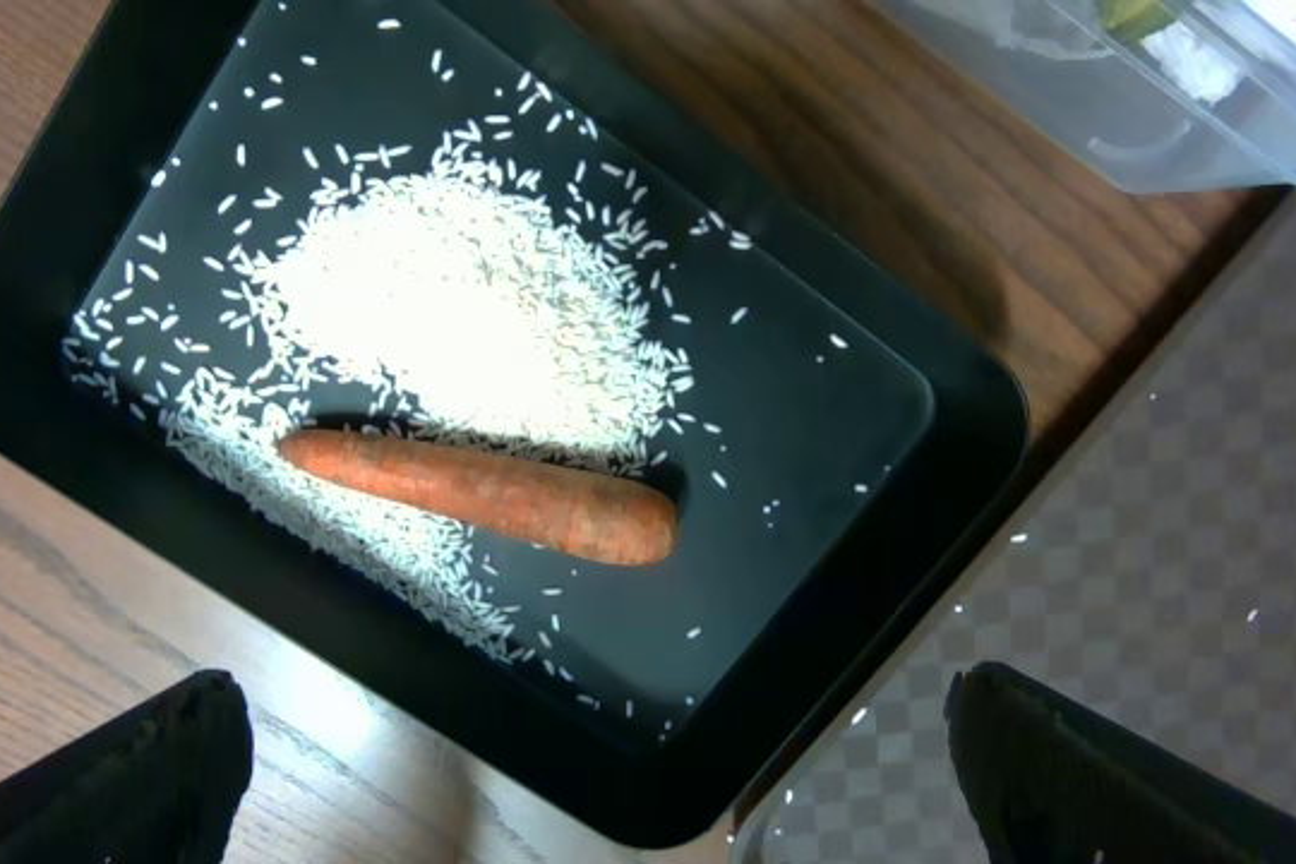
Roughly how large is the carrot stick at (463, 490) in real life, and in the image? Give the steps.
Real span ≈ 12.7 cm
Opposite edges: (284, 455), (675, 533)
Span in pixels = √((675 − 284)² + (533 − 455)²) = 399 px
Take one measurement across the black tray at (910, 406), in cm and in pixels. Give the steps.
Real span ≈ 19.1 cm
Opposite edges: (307, 645), (656, 99)
Span in pixels = √((656 − 307)² + (645 − 99)²) = 648 px
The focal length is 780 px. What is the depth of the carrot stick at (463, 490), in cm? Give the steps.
Depth = focal length × real span / span in pixels = 780 × 12.7 / 399 = 24.8 cm
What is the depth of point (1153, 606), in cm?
27.1
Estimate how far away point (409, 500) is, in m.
0.24
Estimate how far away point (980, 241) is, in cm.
25.0
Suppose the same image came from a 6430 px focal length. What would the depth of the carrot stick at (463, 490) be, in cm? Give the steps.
Depth = focal length × real span / span in pixels = 6430 × 12.7 / 399 = 204.7 cm
